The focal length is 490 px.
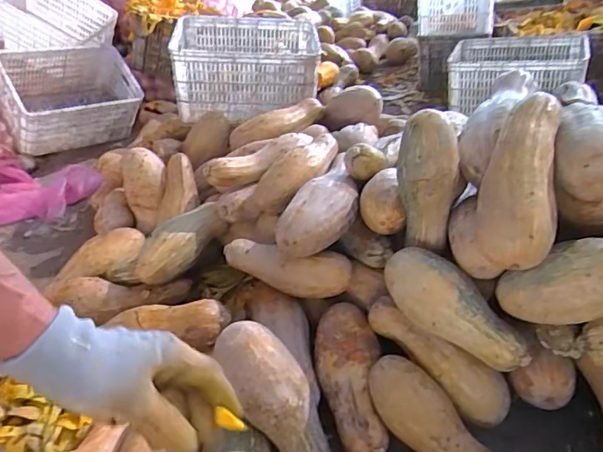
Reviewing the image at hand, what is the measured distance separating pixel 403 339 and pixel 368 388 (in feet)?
0.392

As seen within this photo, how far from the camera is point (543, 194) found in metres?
0.778

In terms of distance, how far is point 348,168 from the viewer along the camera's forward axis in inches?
45.81

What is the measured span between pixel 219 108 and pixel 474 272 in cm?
114.8

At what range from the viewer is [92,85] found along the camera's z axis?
2.230 m

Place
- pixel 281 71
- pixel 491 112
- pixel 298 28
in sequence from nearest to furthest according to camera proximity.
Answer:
pixel 491 112, pixel 281 71, pixel 298 28

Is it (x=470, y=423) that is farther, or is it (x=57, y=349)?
(x=470, y=423)

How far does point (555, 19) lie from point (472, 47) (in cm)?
45.7

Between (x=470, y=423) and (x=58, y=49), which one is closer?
(x=470, y=423)

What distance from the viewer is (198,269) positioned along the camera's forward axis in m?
1.387

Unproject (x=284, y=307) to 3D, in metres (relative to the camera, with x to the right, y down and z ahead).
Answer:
(-0.037, 0.182, 1.098)

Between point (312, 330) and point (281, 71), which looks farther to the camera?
point (281, 71)

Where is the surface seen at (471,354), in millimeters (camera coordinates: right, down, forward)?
(307, 232, 879)

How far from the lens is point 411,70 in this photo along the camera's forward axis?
8.813 ft

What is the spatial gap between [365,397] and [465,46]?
1.798 metres

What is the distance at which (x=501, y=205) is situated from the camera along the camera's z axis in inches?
31.04

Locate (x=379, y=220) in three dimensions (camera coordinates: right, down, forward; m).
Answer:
(0.168, -0.012, 1.041)

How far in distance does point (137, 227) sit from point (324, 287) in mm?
711

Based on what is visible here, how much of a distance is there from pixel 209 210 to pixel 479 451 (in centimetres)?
85.5

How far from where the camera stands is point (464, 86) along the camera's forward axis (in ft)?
6.401

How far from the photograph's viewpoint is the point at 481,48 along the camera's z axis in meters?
2.149

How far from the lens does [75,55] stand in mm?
2094

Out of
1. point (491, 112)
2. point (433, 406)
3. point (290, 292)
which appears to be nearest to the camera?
point (433, 406)
